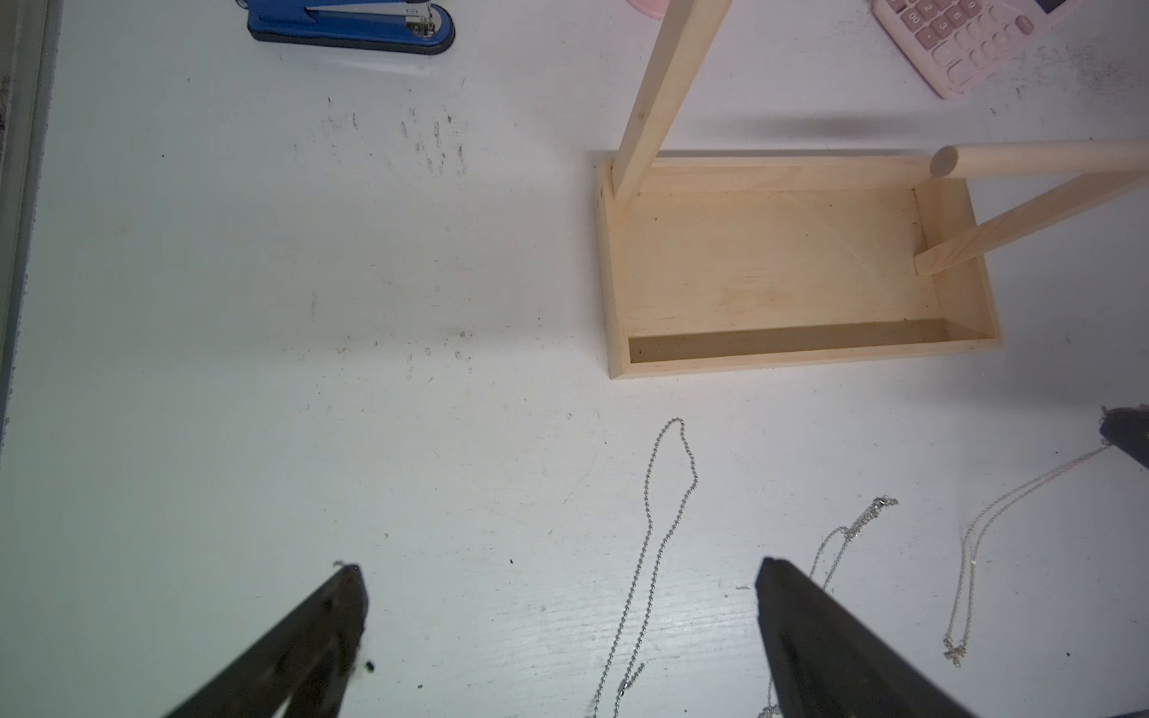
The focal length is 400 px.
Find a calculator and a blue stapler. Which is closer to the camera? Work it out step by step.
Calculator: pixel (959, 38), depth ~ 37.4 cm
Blue stapler: pixel (397, 26), depth ~ 32.2 cm
Comparison: 32.2 < 37.4
Answer: blue stapler
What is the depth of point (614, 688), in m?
0.272
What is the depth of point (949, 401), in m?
0.334
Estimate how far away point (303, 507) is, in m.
0.270
